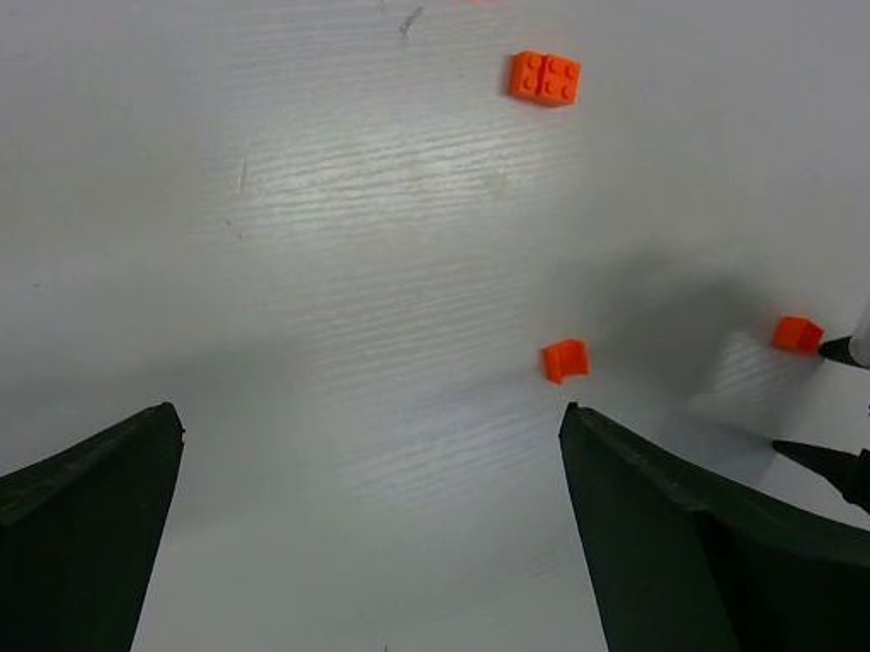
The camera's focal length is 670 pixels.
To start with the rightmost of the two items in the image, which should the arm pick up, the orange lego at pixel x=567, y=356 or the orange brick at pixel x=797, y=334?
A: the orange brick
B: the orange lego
A: the orange brick

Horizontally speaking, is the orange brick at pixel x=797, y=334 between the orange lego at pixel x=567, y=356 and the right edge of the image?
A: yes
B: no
A: yes

